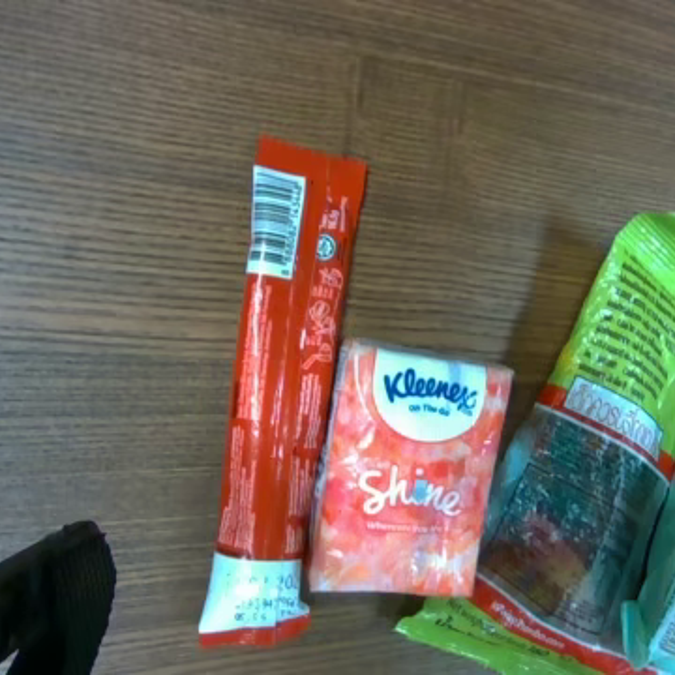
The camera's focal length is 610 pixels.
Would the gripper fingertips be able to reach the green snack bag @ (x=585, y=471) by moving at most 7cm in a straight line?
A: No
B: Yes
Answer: A
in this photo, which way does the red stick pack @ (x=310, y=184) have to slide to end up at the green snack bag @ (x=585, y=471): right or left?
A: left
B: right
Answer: B
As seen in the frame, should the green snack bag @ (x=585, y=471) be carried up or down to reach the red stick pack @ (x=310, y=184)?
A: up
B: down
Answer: A
